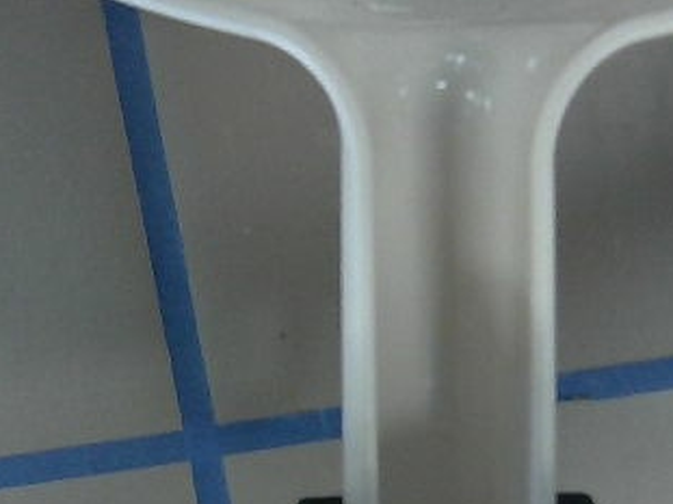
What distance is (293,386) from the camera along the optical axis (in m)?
0.301

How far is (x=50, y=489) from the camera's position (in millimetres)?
304

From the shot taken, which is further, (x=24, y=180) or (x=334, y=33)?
(x=24, y=180)

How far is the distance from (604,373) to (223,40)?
0.486 feet

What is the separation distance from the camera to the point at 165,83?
0.292 metres

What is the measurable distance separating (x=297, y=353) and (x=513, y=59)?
163 mm

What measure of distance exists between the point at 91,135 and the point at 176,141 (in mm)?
24

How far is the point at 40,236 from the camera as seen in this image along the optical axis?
29.6 cm

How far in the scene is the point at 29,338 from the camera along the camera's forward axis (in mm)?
299

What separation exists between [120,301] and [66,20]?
81 millimetres

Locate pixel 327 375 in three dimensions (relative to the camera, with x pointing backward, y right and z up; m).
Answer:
(-0.301, -0.003, -0.037)

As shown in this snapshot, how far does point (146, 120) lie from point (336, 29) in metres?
0.149

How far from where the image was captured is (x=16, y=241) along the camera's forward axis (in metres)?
0.296

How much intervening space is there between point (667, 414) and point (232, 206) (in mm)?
145

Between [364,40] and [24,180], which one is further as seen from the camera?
[24,180]

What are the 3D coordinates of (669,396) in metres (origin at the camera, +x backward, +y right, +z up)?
(-0.301, 0.101, -0.044)

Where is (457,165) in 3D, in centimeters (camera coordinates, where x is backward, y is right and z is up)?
(-15.3, 1.8, 1.3)

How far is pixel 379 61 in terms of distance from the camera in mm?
153

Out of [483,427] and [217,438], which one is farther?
[217,438]

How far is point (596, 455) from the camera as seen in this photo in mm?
303

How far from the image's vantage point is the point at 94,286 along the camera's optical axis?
298mm
